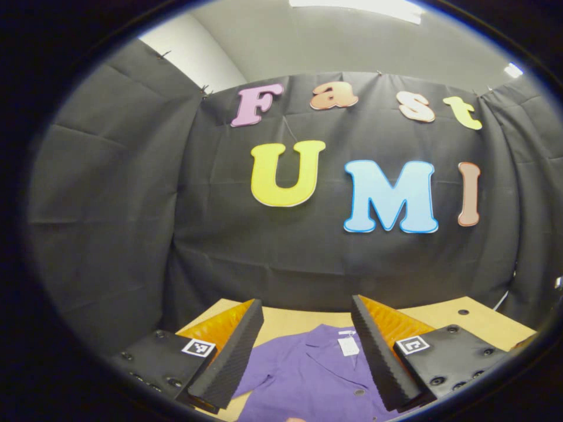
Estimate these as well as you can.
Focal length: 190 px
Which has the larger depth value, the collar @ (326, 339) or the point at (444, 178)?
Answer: the point at (444, 178)
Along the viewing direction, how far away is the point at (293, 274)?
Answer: 30.8 inches
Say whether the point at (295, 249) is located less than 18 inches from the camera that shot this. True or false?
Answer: false
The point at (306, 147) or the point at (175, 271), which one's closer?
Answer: the point at (306, 147)
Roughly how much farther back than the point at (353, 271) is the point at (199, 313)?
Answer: 9.8 inches
